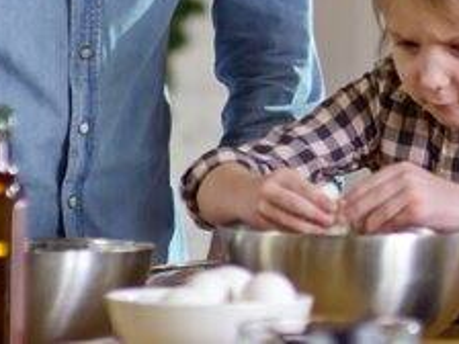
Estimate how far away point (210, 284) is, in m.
2.470
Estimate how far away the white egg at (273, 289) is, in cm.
245.2
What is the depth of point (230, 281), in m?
2.479
